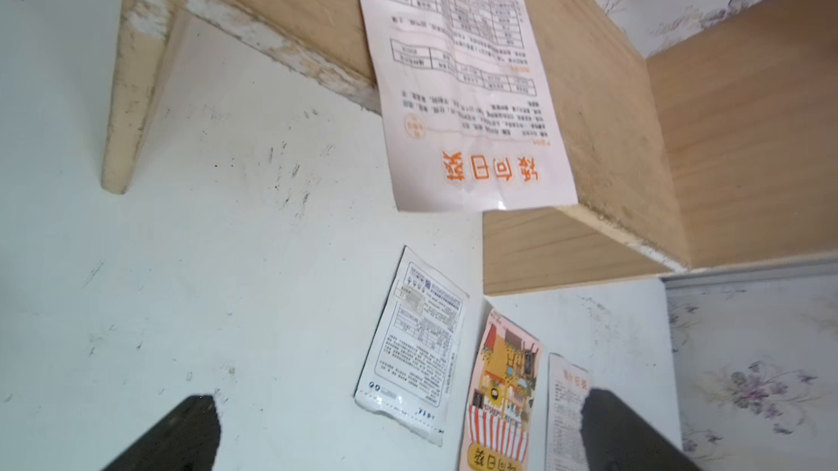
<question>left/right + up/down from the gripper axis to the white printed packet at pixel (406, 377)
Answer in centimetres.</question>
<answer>0.5 centimetres right, 22.0 centimetres down</answer>
